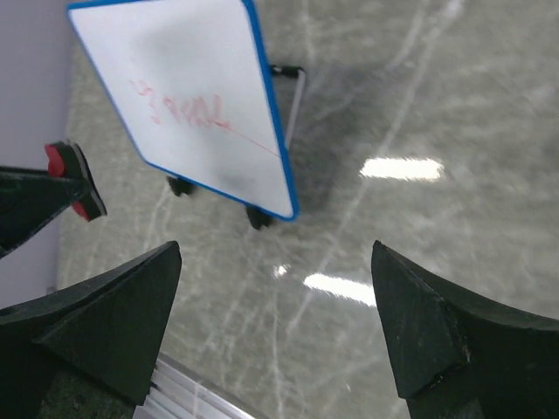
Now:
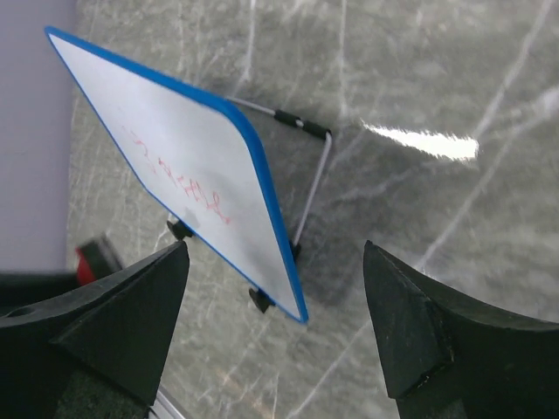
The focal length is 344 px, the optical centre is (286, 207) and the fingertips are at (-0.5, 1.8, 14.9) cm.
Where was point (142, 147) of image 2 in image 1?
[149, 95]
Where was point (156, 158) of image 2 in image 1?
[163, 99]
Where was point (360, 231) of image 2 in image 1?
[334, 141]
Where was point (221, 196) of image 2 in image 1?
[222, 96]
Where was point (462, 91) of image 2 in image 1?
[395, 15]
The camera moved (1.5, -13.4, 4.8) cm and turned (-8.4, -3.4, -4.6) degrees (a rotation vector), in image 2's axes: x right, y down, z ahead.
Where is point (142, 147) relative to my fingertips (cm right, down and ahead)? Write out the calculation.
In image 1: (149, 95)
Lens distortion: small
With the camera's turn undone = (149, 95) rotated by (8.4, 3.4, 4.6) degrees = (176, 29)
Disparity in y = 29 - 147 = -118 px
Pixels from centre = 29 - 207 = -178 px
Depth = (focal length · move down - pixels from centre · move ahead) / disparity = (344 · (-13.4) - (-178) · 4.8) / (-118) = (-4609.6 - (-854.4)) / (-118) = -3755.2 / (-118) = 31.8 cm
Right of the camera = (x - centre x) · depth / focal length = (142 - 286) · 31.8 / 344 = -13.3 cm
Down from the camera = (y - centre y) · depth / focal length = (147 - 207) · 31.8 / 344 = -5.5 cm
Offset = (right, down, depth) - fingertips = (-13.3, -5.5, 31.8) - (-0.5, 1.8, 14.9) = (-12.8, -7.3, 16.9) cm
Is that point where the fingertips would close? no
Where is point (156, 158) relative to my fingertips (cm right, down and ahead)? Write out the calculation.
In image 1: (163, 99)
Lens distortion: small
With the camera's turn undone = (163, 99) rotated by (8.4, 3.4, 4.6) degrees = (190, 34)
Disparity in y = 34 - 158 = -124 px
Pixels from centre = 34 - 207 = -173 px
Depth = (focal length · move down - pixels from centre · move ahead) / disparity = (344 · (-13.4) - (-173) · 4.8) / (-124) = (-4609.6 - (-830.4)) / (-124) = -3779.2 / (-124) = 30.5 cm
Right of the camera = (x - centre x) · depth / focal length = (156 - 286) · 30.5 / 344 = -11.5 cm
Down from the camera = (y - centre y) · depth / focal length = (158 - 207) · 30.5 / 344 = -4.3 cm
Offset = (right, down, depth) - fingertips = (-11.5, -4.3, 30.5) - (-0.5, 1.8, 14.9) = (-11.0, -6.1, 15.6) cm
Is that point where the fingertips would close? no
